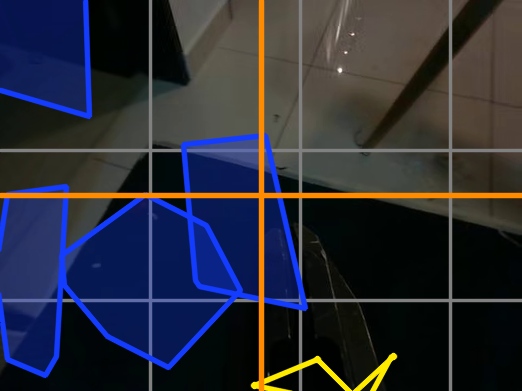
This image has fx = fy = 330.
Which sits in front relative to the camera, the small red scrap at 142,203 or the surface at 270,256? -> the surface at 270,256
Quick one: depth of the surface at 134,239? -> approximately 87.6 centimetres
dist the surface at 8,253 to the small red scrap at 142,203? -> approximately 36.6 centimetres
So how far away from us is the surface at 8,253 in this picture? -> approximately 87.8 centimetres
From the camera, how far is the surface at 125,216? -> approximately 91.0 centimetres
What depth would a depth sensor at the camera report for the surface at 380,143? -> approximately 102.0 centimetres
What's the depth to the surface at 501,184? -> approximately 95.2 centimetres
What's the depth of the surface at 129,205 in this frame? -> approximately 92.6 centimetres
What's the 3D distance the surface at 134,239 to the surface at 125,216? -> approximately 7.7 centimetres
